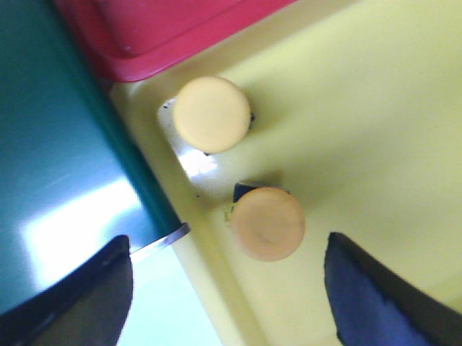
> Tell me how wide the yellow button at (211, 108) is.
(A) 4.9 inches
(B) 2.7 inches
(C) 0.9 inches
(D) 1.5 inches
D
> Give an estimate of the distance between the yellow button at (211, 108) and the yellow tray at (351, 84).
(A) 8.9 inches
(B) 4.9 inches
B
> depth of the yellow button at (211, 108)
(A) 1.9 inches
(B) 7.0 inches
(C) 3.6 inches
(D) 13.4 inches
B
